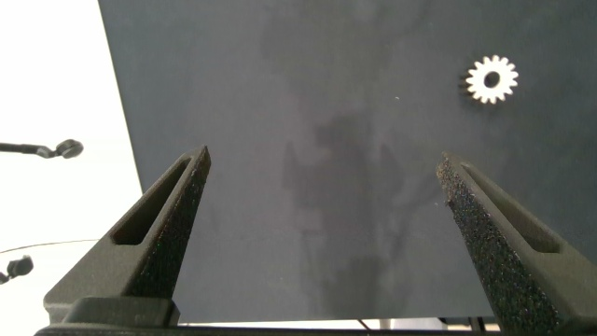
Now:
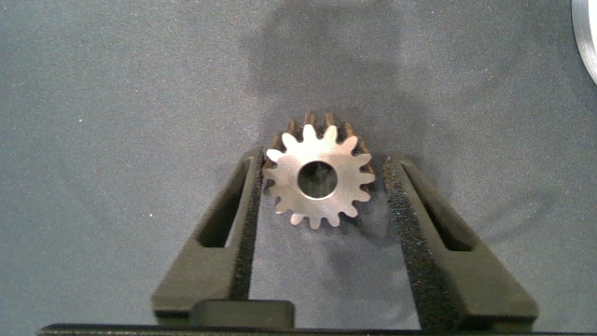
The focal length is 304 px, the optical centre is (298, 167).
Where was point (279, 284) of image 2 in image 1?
[447, 150]
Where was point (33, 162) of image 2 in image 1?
[354, 59]
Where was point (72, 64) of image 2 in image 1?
[397, 20]
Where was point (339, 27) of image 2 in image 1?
[518, 28]
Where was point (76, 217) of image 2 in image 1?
[360, 90]
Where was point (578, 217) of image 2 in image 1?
out of view
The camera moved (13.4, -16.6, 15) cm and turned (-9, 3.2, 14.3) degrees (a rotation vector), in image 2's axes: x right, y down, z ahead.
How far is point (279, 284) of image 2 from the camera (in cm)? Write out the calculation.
Same point in image 1: (447, 150)
Lens distortion: small
With the camera's turn undone = (447, 150) rotated by (9, -3.2, -14.3) degrees = (416, 68)
Disparity in y = 68 - 284 = -216 px
Pixels from centre = 68 - 167 = -99 px
Depth = (focal length * move down - pixels from centre * move ahead) / disparity = (304 * (-16.6) - (-99) * 15) / (-216) = (-5046.4 - (-1485)) / (-216) = -3561.4 / (-216) = 16.5 cm
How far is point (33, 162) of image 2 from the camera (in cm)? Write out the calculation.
Same point in image 1: (354, 59)
Lens distortion: small
With the camera's turn undone = (354, 59) rotated by (9, -3.2, -14.3) degrees = (304, -7)
Disparity in x = 304 - 33 = 271 px
Pixels from centre = 304 - 298 = 6 px
Depth = (focal length * move right - pixels from centre * move ahead) / disparity = (304 * 13.4 - 6 * 15) / 271 = (4073.6 - 90) / 271 = 3983.6 / 271 = 14.7 cm
